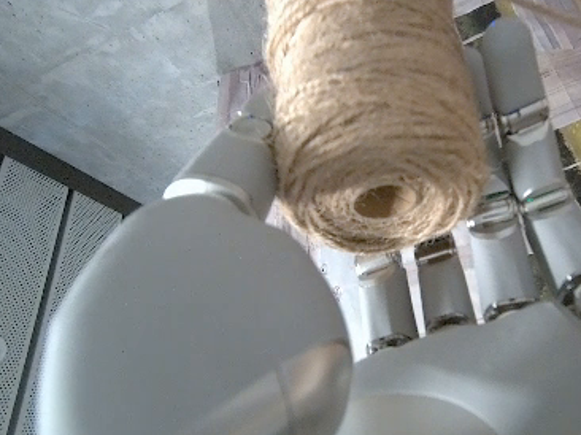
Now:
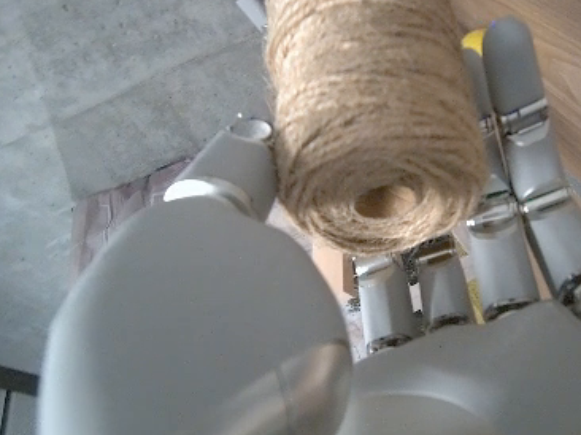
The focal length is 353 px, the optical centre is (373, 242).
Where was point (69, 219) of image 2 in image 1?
[214, 92]
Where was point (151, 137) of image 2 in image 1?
hidden
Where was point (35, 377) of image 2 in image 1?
hidden
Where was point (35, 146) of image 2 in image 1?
[191, 13]
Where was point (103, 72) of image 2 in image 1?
out of view
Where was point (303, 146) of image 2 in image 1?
moved
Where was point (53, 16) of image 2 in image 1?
out of view
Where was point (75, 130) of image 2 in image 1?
out of view
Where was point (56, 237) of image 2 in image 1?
[203, 108]
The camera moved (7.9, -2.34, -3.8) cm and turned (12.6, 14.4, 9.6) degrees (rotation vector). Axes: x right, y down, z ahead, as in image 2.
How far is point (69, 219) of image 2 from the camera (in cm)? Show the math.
Match in image 1: (214, 92)
Lens distortion: small, but non-square pixels can throw off triangulation
Estimated depth ≈ 100.7 cm
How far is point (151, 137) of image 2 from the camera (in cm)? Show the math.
Match in image 1: hidden, so can't triangulate
Estimated depth ≈ 94.3 cm
